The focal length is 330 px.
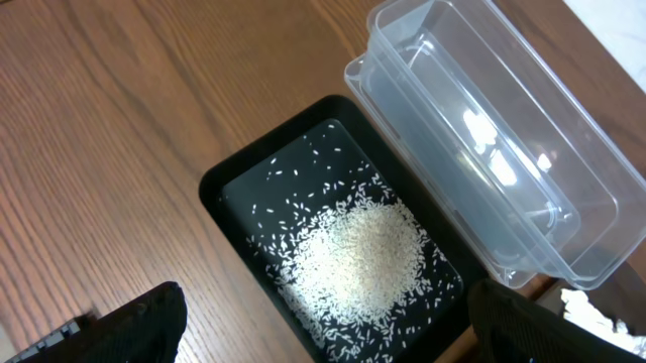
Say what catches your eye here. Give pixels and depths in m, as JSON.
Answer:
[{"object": "black tray", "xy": [288, 187], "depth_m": 0.350}]

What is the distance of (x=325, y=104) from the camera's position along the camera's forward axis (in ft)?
1.224

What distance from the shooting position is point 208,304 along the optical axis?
309mm

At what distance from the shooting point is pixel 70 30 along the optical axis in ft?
1.171

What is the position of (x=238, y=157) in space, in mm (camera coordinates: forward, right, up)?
(342, -91, 26)

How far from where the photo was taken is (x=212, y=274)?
1.036ft

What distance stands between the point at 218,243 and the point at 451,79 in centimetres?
34.5

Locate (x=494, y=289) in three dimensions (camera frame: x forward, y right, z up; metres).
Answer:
(0.081, 0.042, -0.027)

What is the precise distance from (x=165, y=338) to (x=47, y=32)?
42.4 cm

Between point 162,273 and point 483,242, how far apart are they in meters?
0.337

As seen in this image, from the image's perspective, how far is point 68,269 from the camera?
0.301 metres

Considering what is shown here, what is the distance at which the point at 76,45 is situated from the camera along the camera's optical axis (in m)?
0.353

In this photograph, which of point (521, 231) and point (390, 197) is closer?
point (521, 231)

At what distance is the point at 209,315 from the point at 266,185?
5.40 inches

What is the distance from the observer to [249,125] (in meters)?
0.357

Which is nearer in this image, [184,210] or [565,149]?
[184,210]

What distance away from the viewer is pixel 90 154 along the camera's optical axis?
12.90 inches

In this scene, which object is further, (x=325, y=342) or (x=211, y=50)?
(x=211, y=50)
